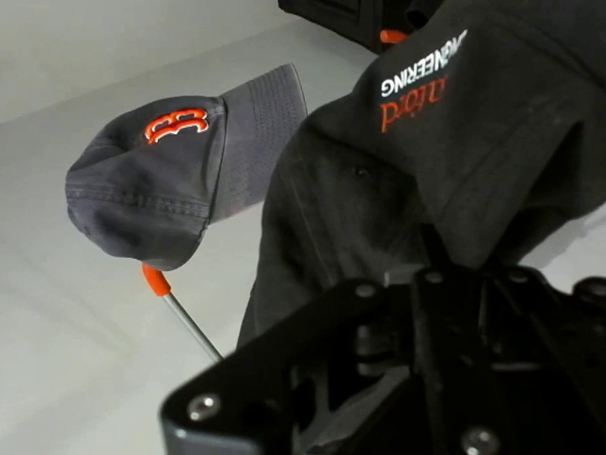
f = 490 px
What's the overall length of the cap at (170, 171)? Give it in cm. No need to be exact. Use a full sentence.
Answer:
The longest visible dimension of the cap at (170, 171) is 21 cm.
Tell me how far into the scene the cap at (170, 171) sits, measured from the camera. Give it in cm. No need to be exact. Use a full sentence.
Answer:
In this image, the depth of the cap at (170, 171) is roughly 38 cm.
